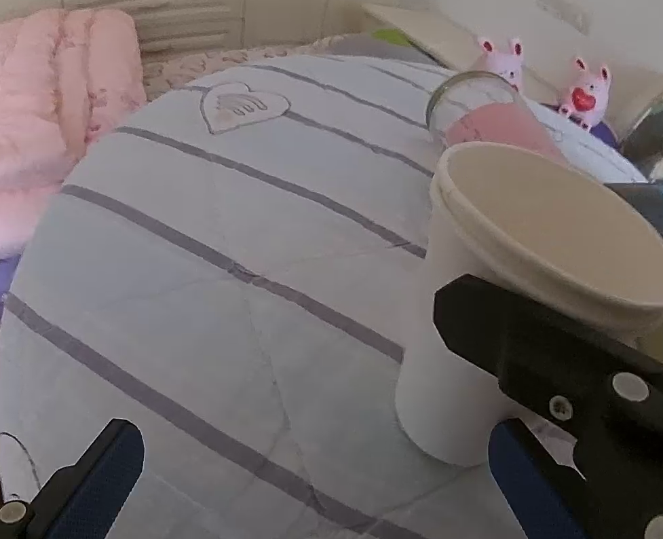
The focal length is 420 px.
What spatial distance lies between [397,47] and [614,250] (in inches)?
49.72

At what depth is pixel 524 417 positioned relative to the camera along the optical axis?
4.19 inches

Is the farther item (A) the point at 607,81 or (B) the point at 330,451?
(A) the point at 607,81

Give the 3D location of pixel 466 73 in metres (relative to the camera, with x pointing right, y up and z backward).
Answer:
(0.086, 0.125, -0.236)

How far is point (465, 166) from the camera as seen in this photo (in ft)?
0.341

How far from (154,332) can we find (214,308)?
0.026 m

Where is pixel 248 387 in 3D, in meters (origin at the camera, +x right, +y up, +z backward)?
(-0.029, -0.042, -0.143)

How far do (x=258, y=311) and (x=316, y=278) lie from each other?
0.101 ft

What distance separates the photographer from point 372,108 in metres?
0.293

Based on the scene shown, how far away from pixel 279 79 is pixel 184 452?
0.271 m

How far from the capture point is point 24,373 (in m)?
0.128

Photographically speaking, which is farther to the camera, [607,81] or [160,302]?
[607,81]

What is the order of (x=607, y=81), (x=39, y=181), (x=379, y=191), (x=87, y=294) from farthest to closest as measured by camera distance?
(x=607, y=81)
(x=39, y=181)
(x=379, y=191)
(x=87, y=294)

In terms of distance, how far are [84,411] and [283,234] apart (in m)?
0.116

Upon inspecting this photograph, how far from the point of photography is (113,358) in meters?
0.139

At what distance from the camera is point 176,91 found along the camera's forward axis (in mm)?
270

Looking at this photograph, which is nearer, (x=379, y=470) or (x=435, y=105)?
(x=379, y=470)

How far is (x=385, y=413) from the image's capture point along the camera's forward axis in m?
0.146

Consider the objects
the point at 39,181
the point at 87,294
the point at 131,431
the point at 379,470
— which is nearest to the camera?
the point at 131,431

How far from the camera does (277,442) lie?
0.131m

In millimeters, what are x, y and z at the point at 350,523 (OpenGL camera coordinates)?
(7, -81, -117)

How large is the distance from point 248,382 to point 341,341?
1.59 inches

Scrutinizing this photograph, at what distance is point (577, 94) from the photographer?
0.742 metres
